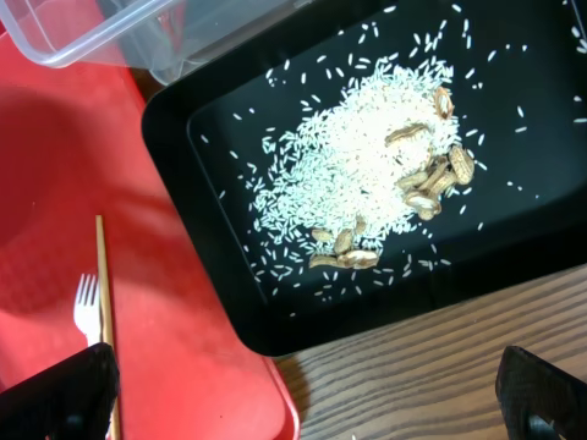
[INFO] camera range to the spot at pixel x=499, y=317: 26 centimeters
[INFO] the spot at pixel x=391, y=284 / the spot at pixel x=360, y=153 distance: 9 centimeters
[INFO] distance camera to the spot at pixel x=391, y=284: 27 centimeters
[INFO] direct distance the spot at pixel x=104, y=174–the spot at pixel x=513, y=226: 30 centimeters
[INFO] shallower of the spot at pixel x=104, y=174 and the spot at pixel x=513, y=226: the spot at pixel x=513, y=226
